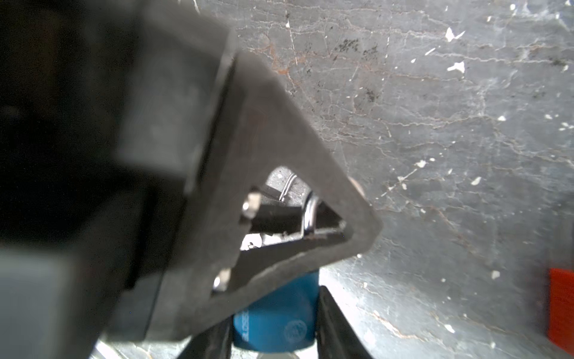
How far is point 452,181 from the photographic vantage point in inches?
5.85

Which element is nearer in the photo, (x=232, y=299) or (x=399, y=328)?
(x=232, y=299)

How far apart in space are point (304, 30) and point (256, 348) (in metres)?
0.21

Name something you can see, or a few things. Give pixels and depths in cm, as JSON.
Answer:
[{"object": "blue padlock", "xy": [273, 322], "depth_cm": 7.8}]

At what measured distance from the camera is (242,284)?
62mm

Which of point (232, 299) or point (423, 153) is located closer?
point (232, 299)

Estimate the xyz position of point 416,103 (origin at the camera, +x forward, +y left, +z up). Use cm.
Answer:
(15.6, -11.1, 5.6)

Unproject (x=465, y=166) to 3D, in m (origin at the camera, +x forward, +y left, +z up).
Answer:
(0.148, -0.141, 0.010)

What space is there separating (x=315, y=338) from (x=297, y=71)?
0.580 ft

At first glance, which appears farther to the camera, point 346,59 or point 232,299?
point 346,59

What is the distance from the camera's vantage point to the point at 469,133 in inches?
5.83

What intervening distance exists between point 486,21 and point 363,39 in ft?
0.28

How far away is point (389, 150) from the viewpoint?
15.8 cm

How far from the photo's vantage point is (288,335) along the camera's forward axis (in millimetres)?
78

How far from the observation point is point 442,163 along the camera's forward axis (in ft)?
0.49

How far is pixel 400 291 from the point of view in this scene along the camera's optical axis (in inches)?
5.96

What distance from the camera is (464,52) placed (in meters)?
0.15

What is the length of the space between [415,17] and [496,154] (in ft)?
0.38
